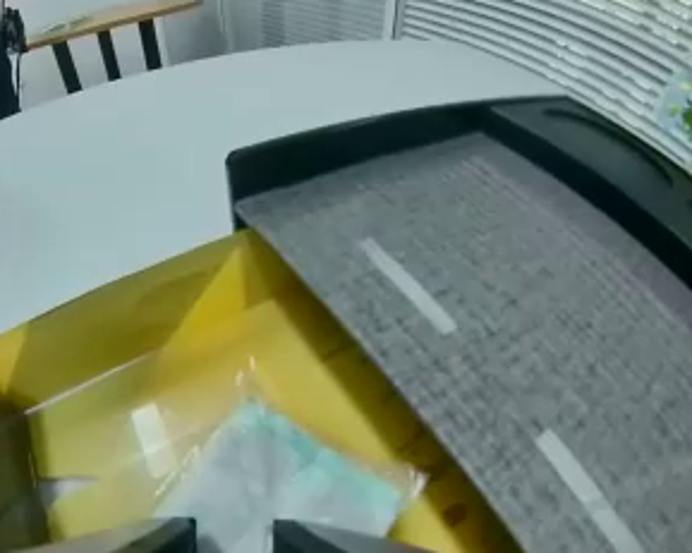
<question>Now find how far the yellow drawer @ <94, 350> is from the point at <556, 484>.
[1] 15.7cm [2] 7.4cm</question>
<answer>1</answer>
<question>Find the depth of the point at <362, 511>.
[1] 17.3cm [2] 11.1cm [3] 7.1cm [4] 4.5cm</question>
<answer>2</answer>
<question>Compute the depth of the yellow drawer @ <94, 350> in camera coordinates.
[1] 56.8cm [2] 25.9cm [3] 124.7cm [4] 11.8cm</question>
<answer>4</answer>
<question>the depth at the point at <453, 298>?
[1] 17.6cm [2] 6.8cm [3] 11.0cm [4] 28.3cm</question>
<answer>3</answer>
